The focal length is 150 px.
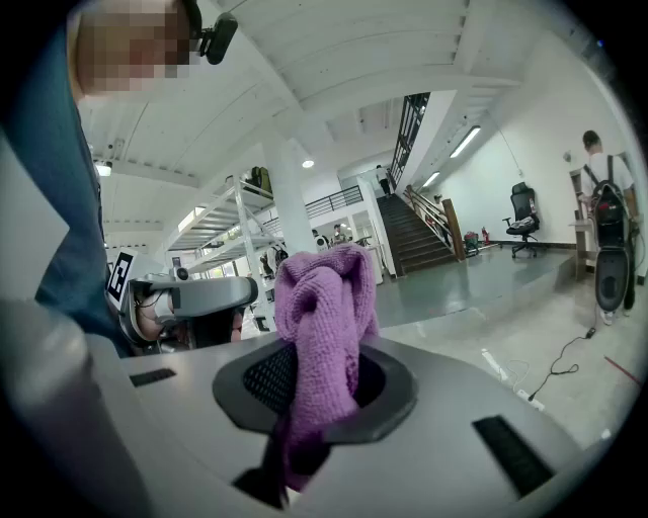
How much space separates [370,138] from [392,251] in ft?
21.45

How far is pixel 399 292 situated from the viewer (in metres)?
2.13

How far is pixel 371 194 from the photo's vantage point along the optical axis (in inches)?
118.48

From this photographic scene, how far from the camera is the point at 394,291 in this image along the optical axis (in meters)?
2.23

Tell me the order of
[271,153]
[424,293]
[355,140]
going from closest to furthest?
[271,153] < [424,293] < [355,140]

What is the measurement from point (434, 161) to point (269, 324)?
522.6 centimetres

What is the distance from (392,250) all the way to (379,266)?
43.7cm

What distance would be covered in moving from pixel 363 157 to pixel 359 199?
2087mm

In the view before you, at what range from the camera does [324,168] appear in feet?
23.38

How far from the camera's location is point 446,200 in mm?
2491

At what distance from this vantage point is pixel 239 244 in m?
1.10

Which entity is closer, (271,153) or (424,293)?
(271,153)

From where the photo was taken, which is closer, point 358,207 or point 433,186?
point 433,186

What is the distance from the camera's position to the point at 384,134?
594.6cm

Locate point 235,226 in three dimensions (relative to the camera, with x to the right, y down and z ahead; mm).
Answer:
(-1165, -400, 1861)

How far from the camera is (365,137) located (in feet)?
20.38

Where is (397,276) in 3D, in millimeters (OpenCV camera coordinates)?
(1535, 426, 2954)

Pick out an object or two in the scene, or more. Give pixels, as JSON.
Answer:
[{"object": "cloth", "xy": [322, 303]}]
